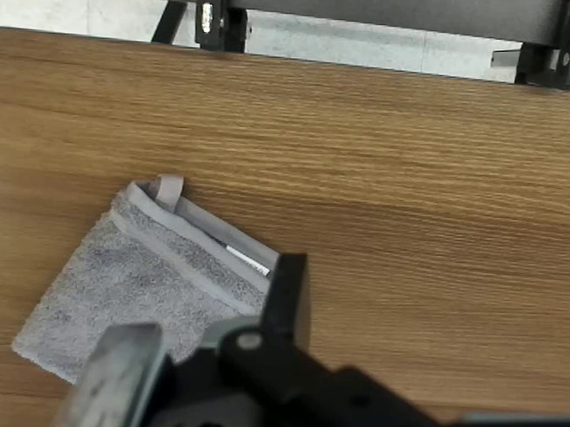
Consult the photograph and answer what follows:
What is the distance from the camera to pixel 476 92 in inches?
18.71

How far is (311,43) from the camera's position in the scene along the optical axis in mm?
1107

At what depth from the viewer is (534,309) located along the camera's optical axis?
51.4cm

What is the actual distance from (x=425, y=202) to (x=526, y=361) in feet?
0.553

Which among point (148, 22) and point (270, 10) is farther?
point (148, 22)

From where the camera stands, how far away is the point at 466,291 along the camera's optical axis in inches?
20.29

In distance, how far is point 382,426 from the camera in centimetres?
8.5

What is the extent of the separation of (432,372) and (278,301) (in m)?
0.440

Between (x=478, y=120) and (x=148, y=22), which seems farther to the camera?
(x=148, y=22)

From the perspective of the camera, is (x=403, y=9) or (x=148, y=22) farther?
(x=148, y=22)

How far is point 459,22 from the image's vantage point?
467 mm

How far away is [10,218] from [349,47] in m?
0.716

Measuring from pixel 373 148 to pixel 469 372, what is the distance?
21.2cm

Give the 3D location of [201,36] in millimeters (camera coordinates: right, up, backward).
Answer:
(-59, 127, -467)

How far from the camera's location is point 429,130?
0.486 meters

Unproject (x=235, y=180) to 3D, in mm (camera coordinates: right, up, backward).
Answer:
(-38, 26, -511)

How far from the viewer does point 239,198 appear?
20.23 inches
